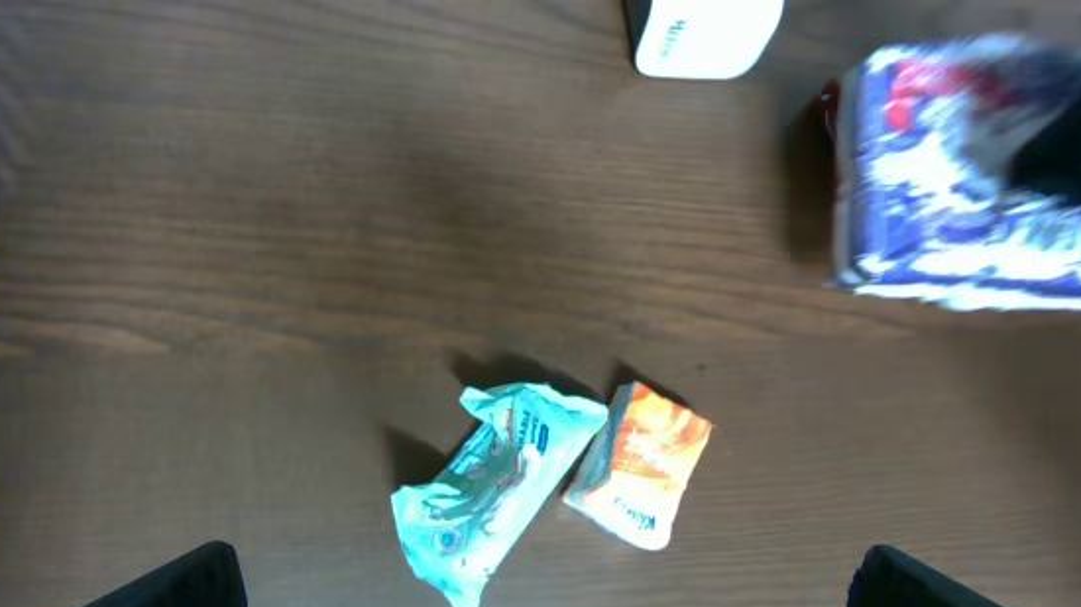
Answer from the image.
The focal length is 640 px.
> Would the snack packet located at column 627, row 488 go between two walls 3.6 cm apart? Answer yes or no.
No
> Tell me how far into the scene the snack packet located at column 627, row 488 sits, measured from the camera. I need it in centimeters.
31.8 cm
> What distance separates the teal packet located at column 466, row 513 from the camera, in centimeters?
29.5 cm
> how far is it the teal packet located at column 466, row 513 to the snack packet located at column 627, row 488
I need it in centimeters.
8.1 cm
